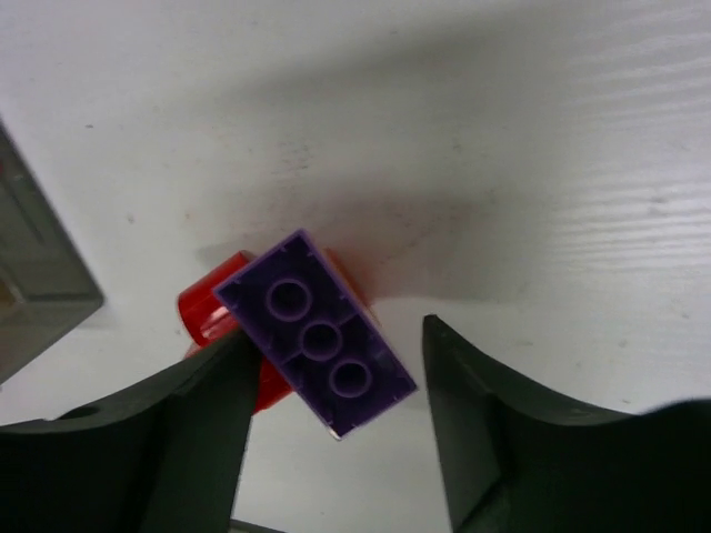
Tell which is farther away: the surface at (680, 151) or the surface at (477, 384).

The surface at (680, 151) is the more distant one.

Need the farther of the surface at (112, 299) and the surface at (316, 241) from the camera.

Probably the surface at (112, 299).

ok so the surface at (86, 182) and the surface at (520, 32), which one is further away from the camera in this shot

That would be the surface at (86, 182).

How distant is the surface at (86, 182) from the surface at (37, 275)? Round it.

9 cm

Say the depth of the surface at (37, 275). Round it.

I'd estimate 24 cm.

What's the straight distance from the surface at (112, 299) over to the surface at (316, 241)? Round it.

That's roughly 13 cm.

